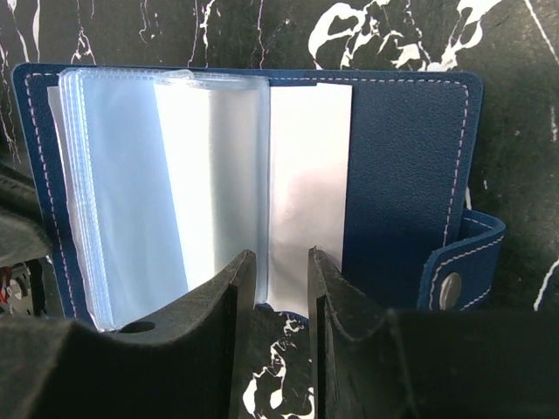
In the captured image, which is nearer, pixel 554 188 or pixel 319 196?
pixel 554 188

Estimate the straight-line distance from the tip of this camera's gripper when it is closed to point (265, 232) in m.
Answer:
0.012

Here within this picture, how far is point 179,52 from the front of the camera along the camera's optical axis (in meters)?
0.170

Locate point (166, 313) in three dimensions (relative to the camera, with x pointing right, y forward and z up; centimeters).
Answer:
(-2.5, 8.4, -2.3)

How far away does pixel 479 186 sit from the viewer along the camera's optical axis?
11.3cm

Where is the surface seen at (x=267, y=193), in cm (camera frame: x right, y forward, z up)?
(-0.4, 14.6, 0.6)

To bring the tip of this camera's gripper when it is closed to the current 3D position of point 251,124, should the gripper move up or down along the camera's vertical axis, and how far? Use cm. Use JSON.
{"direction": "up", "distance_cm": 4.9}

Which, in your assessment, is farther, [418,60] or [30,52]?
[30,52]

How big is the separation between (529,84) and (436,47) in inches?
1.10

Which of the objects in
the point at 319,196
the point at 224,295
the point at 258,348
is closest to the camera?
the point at 224,295

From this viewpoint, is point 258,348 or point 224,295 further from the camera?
point 258,348

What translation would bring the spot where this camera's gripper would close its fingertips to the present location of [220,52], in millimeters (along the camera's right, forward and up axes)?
(-24, 7, 83)

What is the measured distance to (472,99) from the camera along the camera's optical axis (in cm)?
10.4

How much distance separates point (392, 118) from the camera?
117 mm

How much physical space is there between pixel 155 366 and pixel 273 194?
0.335 feet

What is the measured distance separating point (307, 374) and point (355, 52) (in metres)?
0.141

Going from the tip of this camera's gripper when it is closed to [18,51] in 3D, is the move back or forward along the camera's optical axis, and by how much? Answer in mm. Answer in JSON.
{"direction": "forward", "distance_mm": 97}

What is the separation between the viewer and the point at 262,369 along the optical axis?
19.4cm

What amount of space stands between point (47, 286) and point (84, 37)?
0.222 meters

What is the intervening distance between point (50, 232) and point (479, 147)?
144 millimetres

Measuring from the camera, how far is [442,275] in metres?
0.092

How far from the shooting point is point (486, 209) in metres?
0.114

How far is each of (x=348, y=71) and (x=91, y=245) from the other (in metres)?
0.106

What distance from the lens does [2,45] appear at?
25.6cm

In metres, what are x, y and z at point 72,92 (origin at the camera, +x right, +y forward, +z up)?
(-0.063, 0.118, 0.036)

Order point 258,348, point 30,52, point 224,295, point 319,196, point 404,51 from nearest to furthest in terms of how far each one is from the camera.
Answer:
point 224,295, point 404,51, point 319,196, point 258,348, point 30,52

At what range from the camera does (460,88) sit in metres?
0.105
